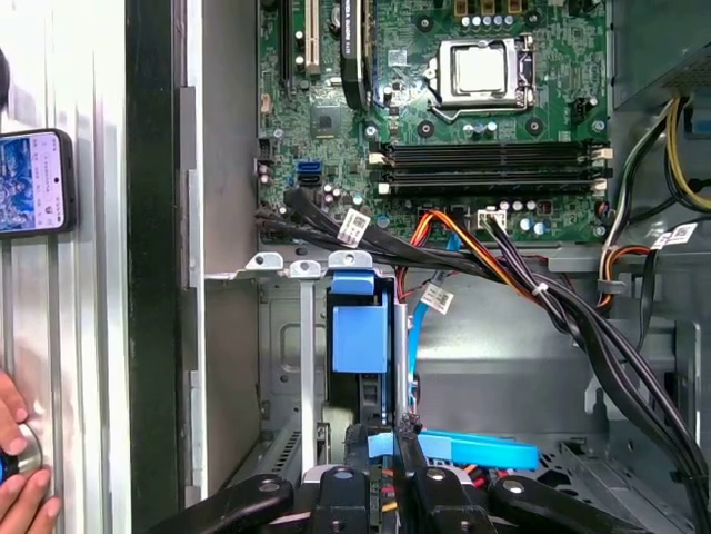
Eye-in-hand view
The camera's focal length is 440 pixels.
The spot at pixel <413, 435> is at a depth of 14.9 cm.
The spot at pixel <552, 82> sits 30.2 cm from the camera.
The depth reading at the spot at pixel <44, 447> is 34.9 cm.
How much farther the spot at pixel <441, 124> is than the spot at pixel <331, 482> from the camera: 20.3 cm.
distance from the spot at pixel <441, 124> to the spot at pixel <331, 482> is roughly 26.3 cm
